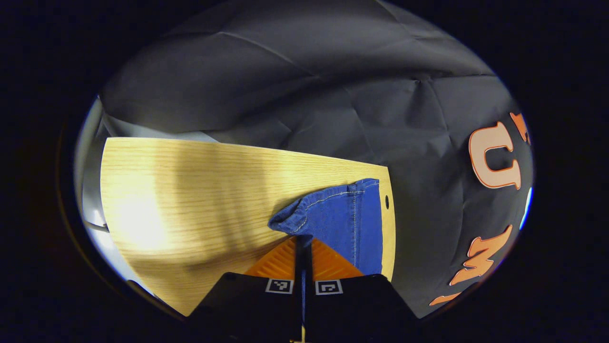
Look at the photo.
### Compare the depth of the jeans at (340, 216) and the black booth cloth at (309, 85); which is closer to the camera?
The jeans

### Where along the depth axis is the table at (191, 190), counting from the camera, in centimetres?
9.0 cm

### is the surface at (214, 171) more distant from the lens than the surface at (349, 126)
No

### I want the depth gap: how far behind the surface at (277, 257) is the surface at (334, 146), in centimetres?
63.6 cm

